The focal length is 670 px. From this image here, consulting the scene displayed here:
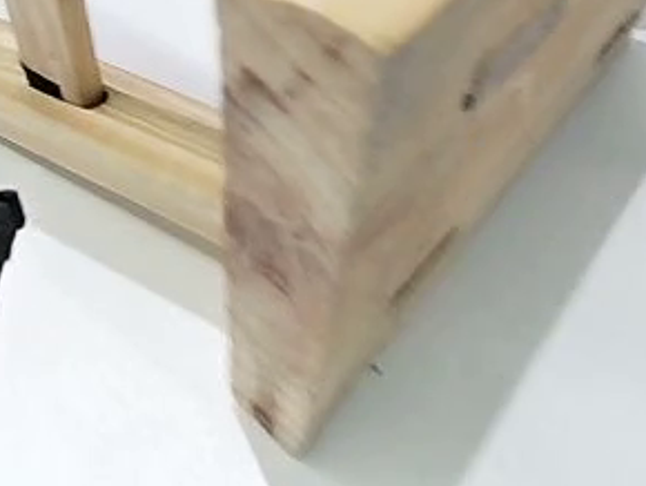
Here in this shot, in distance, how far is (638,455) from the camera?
0.178 meters

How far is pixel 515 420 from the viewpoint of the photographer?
0.606 feet

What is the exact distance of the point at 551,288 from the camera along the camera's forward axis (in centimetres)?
21.0

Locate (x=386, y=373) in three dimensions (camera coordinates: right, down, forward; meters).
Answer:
(0.018, 0.036, 0.190)

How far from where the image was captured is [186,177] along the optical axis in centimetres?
19.9

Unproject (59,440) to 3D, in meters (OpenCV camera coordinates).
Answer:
(-0.064, 0.048, 0.178)

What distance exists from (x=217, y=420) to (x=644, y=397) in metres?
0.119

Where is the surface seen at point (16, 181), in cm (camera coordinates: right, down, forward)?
(-9.9, -2.1, 23.0)

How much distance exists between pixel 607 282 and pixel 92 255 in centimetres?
16.2

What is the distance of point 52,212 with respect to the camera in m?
0.224

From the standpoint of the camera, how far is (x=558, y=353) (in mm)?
197

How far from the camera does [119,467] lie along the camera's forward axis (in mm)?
175

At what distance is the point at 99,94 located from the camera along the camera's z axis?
0.717ft

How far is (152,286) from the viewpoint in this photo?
0.207m
